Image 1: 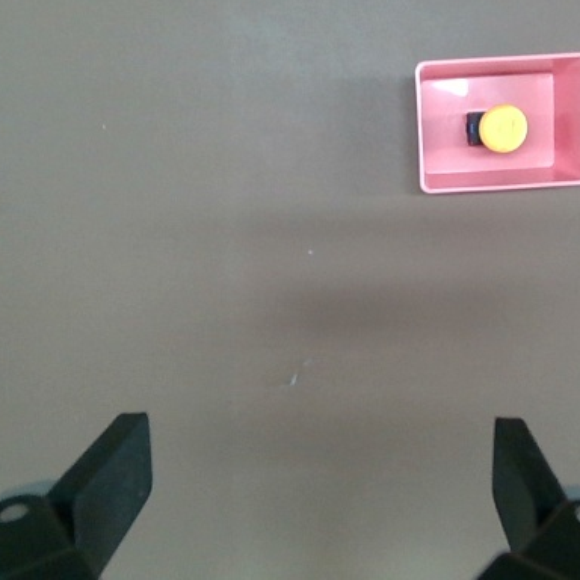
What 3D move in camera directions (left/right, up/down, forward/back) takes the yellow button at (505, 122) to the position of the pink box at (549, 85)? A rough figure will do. Right: 6 cm; up: 5 cm; forward: 7 cm
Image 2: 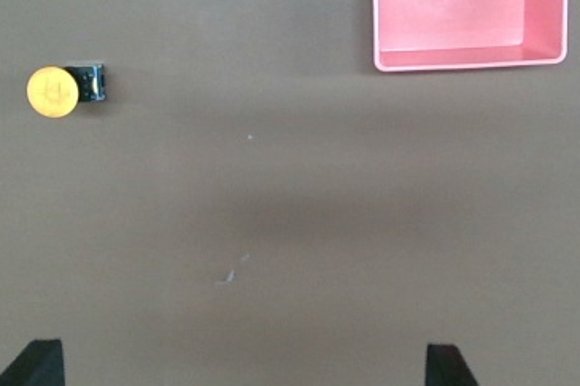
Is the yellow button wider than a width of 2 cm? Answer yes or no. Yes
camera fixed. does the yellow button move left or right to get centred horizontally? Right
